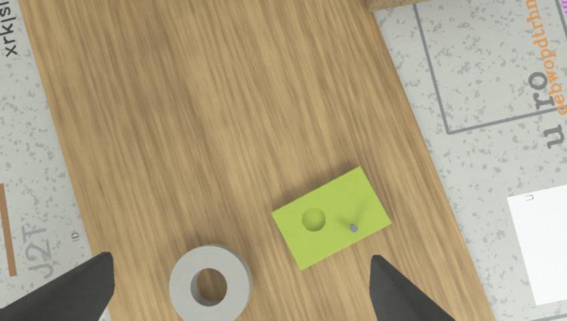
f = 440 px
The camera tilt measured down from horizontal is 83 degrees.
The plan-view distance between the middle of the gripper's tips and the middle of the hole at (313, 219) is 1.9 centimeters.
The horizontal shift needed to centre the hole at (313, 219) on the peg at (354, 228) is 3.4 centimeters.
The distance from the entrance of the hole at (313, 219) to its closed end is 0.4 centimeters.
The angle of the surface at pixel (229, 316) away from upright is 90 degrees.
